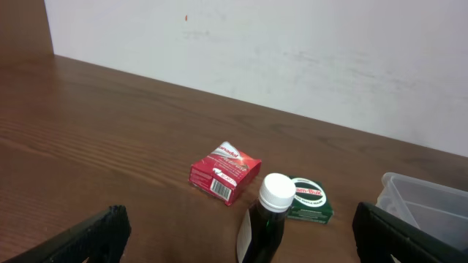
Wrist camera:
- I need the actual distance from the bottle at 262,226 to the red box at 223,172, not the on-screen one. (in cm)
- 11.6 cm.
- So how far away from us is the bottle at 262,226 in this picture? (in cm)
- 21.4 cm.
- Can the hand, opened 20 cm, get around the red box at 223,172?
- Yes.
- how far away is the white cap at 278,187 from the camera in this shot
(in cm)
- 20.4 cm.
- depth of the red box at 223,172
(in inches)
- 12.5 in.
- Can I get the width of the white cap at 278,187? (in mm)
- 29 mm.
